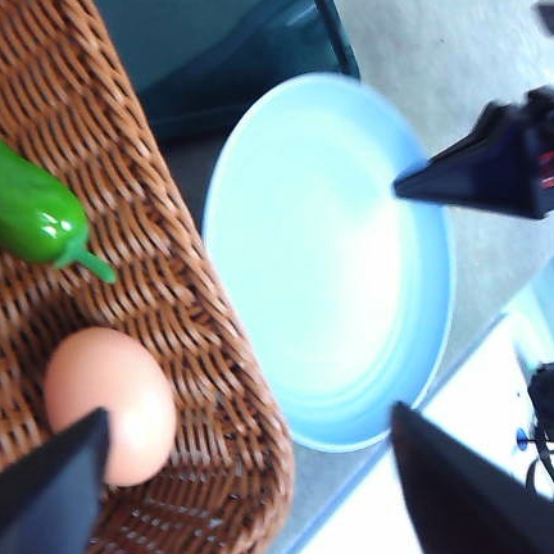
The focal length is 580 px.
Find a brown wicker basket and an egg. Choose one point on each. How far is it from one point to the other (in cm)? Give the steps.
Brown wicker basket: at (16, 48), depth ≈ 22.7 cm
Egg: at (101, 368), depth ≈ 21.2 cm
Offset in the image plane ≈ 12.8 cm
Depth offset = 22.7 - 21.2 = 1.5 cm
Total distance = √(offset in the image plane² + depth offset²) = √(12.8² + 1.5²) = 12.9 cm
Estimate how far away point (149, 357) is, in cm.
22.7
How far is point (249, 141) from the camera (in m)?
0.329
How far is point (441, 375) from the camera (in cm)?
43.9
